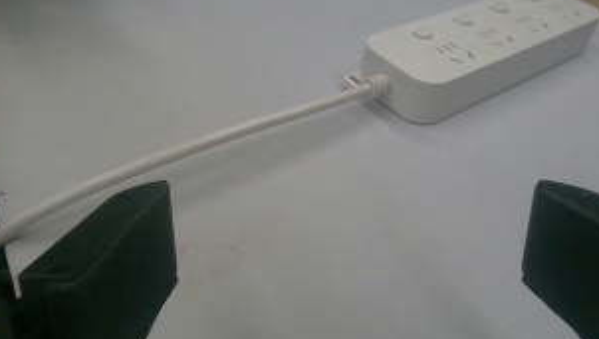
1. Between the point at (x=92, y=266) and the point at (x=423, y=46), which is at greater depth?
The point at (x=423, y=46)
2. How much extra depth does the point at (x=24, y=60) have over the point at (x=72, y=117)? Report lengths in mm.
42 mm
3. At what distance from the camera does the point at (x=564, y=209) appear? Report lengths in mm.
83 mm
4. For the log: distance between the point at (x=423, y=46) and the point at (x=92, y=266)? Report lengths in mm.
266 mm
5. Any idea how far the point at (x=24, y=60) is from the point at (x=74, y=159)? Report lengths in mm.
122 mm
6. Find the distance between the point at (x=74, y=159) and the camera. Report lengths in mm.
237 mm
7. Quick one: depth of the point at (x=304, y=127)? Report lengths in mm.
267 mm
